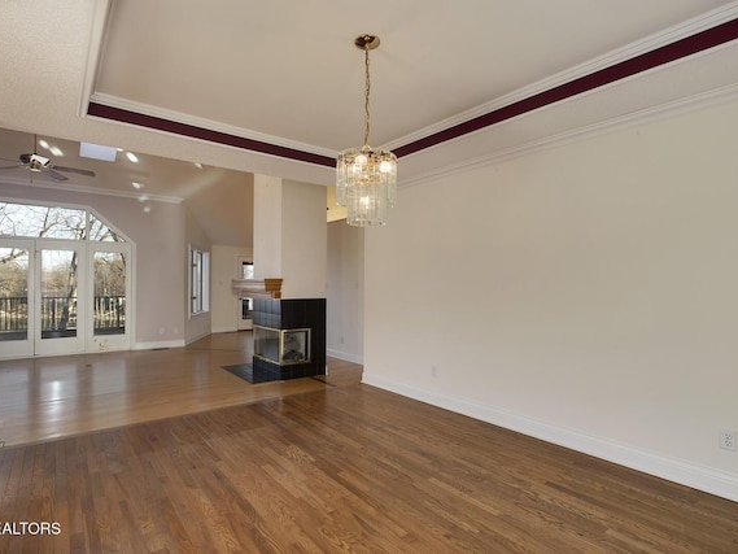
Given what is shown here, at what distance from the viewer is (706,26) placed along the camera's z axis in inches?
88.2

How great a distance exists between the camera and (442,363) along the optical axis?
442cm

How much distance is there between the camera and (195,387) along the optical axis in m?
5.09

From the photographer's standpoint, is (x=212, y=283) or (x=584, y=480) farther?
(x=212, y=283)

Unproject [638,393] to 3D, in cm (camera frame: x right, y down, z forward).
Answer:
(201, 87, 300)

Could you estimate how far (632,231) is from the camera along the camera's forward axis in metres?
3.06

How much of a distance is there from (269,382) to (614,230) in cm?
442

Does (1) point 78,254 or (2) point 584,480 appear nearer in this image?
(2) point 584,480

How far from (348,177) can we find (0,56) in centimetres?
211

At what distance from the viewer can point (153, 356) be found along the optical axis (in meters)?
7.14

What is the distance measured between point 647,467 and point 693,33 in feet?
9.34

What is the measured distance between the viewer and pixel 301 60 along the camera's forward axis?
2.63 meters

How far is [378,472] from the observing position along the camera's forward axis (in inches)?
113

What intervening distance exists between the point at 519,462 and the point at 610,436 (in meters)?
0.75

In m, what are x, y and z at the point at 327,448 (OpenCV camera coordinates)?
(-0.35, 1.43, 3.29)

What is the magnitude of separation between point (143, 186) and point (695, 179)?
8017 millimetres

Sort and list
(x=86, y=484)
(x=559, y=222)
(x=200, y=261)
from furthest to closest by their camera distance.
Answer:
(x=200, y=261) > (x=559, y=222) > (x=86, y=484)

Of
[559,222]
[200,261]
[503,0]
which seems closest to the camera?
[503,0]

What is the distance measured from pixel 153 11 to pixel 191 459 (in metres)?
3.02

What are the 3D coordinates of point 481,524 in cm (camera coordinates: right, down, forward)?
(64, 142, 227)

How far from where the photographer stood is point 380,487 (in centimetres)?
266

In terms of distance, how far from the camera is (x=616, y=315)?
313 centimetres

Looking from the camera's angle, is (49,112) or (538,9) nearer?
(538,9)
